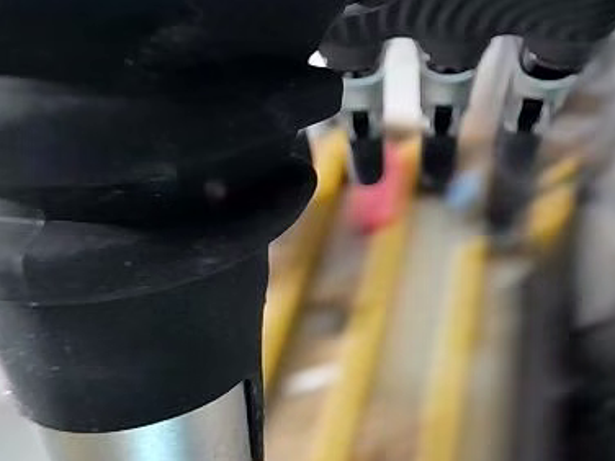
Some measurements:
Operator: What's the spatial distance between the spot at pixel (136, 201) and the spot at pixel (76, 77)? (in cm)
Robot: 1.5 centimeters
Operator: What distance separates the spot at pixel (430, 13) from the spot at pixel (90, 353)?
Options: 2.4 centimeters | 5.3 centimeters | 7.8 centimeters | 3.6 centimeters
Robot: 7.8 centimeters
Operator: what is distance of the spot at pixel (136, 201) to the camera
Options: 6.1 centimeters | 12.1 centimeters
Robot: 6.1 centimeters
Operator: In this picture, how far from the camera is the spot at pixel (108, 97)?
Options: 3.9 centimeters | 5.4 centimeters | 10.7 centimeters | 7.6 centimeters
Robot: 5.4 centimeters
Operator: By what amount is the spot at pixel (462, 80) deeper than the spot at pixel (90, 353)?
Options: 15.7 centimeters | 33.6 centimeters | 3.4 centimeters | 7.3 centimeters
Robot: 7.3 centimeters
